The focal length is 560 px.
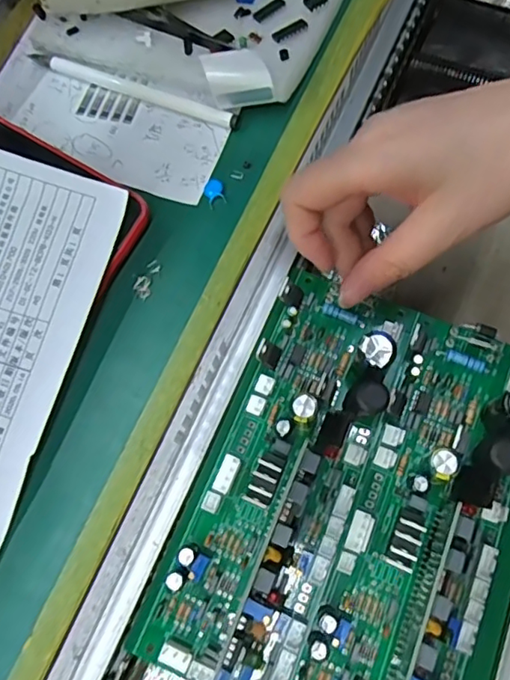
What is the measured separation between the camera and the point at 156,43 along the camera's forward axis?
0.296 metres

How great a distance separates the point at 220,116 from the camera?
0.286m

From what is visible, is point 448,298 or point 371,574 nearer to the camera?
point 371,574

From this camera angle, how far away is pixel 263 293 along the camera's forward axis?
0.267 metres

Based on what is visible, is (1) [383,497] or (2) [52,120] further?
(2) [52,120]

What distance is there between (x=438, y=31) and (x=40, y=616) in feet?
1.567

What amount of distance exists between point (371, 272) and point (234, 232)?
7.1 centimetres

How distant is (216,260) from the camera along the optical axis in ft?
0.863

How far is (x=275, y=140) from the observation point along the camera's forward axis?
0.282 meters

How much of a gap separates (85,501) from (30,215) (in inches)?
5.11

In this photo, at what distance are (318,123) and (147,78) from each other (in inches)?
3.90

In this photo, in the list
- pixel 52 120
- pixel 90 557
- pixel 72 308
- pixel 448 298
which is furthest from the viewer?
pixel 448 298

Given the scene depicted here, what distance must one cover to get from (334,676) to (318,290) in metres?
0.160

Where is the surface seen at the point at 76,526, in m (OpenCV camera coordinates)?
(-0.073, 0.076, 0.235)

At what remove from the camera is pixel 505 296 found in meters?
0.365

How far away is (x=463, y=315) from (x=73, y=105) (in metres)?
0.266

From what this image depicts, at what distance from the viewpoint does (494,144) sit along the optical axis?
202 mm

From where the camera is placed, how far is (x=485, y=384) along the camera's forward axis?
9.91 inches

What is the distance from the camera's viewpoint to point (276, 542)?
207mm

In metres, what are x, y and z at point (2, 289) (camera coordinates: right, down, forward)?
(-0.112, -0.023, 0.254)

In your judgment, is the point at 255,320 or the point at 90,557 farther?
the point at 255,320

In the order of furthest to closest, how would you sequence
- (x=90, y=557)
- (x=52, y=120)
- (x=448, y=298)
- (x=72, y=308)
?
1. (x=448, y=298)
2. (x=52, y=120)
3. (x=72, y=308)
4. (x=90, y=557)

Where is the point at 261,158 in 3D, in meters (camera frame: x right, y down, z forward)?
(0.004, -0.092, 0.279)
